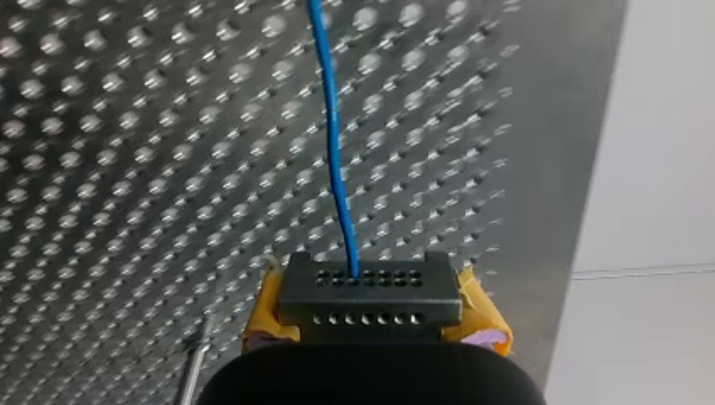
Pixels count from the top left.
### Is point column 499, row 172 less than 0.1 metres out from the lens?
nope

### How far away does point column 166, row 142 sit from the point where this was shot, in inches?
10.2 inches

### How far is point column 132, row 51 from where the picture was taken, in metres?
0.230 metres

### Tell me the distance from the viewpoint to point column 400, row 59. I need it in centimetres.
23.1 centimetres

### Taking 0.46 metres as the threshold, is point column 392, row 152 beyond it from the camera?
nope

